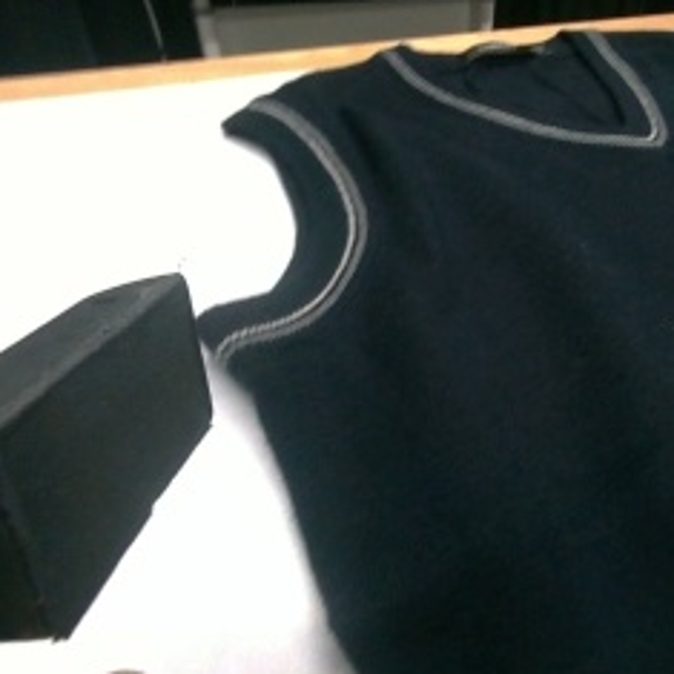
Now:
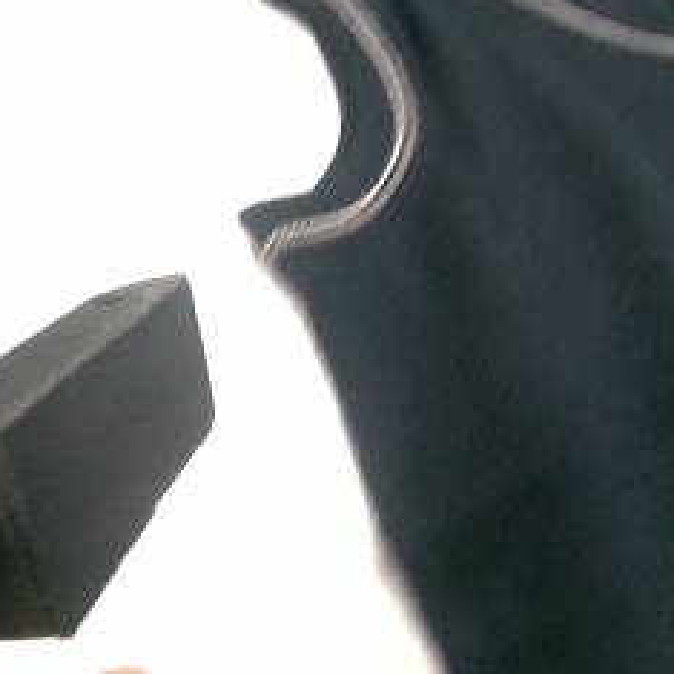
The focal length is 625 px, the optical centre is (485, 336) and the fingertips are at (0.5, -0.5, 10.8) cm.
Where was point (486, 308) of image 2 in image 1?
[432, 389]
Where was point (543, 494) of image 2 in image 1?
[491, 569]
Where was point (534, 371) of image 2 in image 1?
[481, 446]
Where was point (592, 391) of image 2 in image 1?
[538, 461]
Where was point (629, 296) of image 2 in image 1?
[573, 367]
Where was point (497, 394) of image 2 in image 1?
[444, 471]
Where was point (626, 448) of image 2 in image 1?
[576, 515]
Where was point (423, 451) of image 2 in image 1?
[369, 535]
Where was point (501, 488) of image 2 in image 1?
[448, 566]
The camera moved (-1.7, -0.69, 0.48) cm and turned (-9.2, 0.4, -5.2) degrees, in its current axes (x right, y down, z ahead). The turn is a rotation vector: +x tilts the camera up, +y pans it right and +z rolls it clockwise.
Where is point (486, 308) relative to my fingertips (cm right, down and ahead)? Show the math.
Match in image 1: (432, 389)
Lens distortion: small
Without the rotation = (432, 389) rotated by (9.2, -0.4, 5.2) degrees = (428, 283)
Disparity in x = 428 - 486 = -58 px
Pixels from centre = 428 - 485 = -57 px
Depth = (focal length * move right - pixels from centre * move ahead) / disparity = (625 * (-1.7) - (-57) * 0.48) / (-58) = (-1062.5 - (-27.36)) / (-58) = -1035.14 / (-58) = 17.8 cm
Right of the camera = (x - centre x) * depth / focal length = (486 - 485) * 17.8 / 625 = 0.0 cm
Down from the camera = (y - centre y) * depth / focal length = (308 - 336) * 17.8 / 625 = -0.8 cm
From the fingertips = (right, down, depth) - fingertips = (0.0, -0.8, 17.8) - (0.5, -0.5, 10.8) = (-0.5, -0.3, 7.0) cm
Between the fingers? no
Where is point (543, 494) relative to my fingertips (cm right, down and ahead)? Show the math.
Match in image 1: (491, 569)
Lens distortion: small
Without the rotation = (491, 569) rotated by (9.2, -0.4, 5.2) degrees = (471, 460)
Disparity in x = 471 - 543 = -72 px
Pixels from centre = 471 - 485 = -14 px
Depth = (focal length * move right - pixels from centre * move ahead) / disparity = (625 * (-1.7) - (-14) * 0.48) / (-72) = (-1062.5 - (-6.72)) / (-72) = -1055.78 / (-72) = 14.7 cm
Right of the camera = (x - centre x) * depth / focal length = (543 - 485) * 14.7 / 625 = 1.4 cm
Down from the camera = (y - centre y) * depth / focal length = (494 - 336) * 14.7 / 625 = 3.7 cm
From the fingertips = (right, down, depth) - fingertips = (1.4, 3.7, 14.7) - (0.5, -0.5, 10.8) = (0.9, 4.2, 3.9) cm
Between the fingers? no
